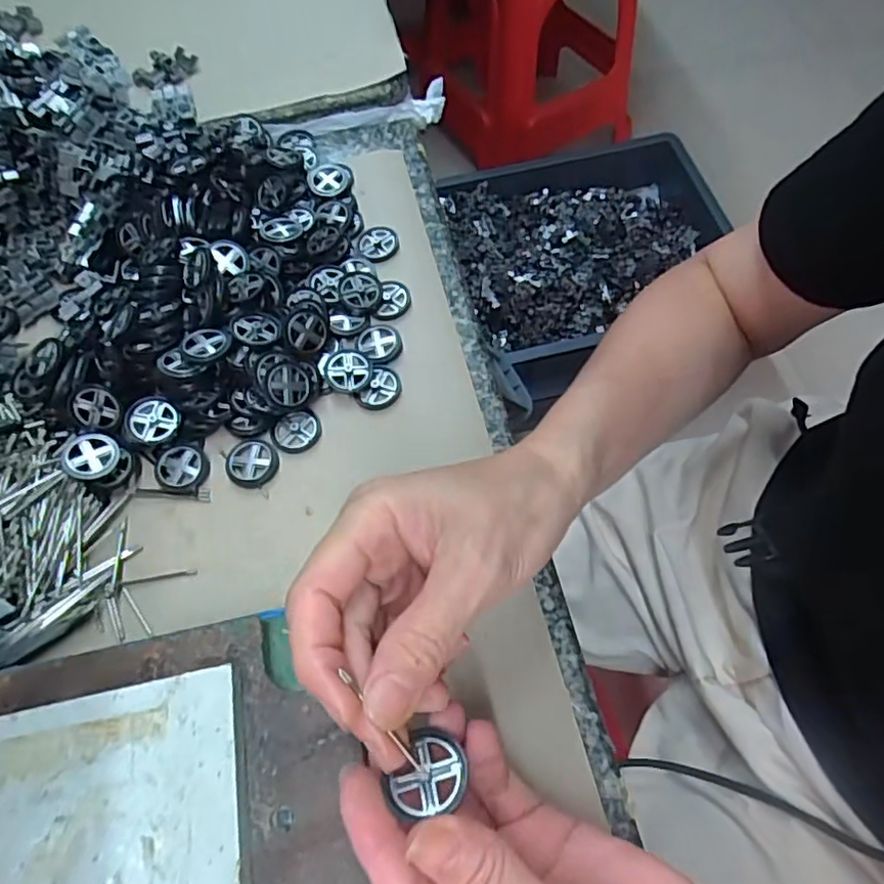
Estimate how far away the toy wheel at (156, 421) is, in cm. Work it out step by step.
Edges: (124, 421), (181, 421)
Real size ≈ 3.1 cm
Apparent size = 181 - 124 = 57 px
Focal length ≈ 620 px
Distance = focal length * real size / apparent size = 620 * 3.1 / 57 = 33.7 cm
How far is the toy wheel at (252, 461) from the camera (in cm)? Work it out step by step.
Edges: (225, 464), (279, 464)
Real size ≈ 2.9 cm
Apparent size = 279 - 225 = 54 px
Distance = focal length * real size / apparent size = 620 * 2.9 / 54 = 33.3 cm
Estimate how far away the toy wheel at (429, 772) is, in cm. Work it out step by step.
Edges: (424, 727), (424, 820)
Real size ≈ 3.0 cm
Apparent size = 820 - 727 = 93 px
Distance = focal length * real size / apparent size = 620 * 3.0 / 93 = 20.0 cm
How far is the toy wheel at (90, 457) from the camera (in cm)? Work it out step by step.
Edges: (60, 457), (121, 457)
Real size ≈ 3.2 cm
Apparent size = 121 - 60 = 61 px
Distance = focal length * real size / apparent size = 620 * 3.2 / 61 = 32.5 cm
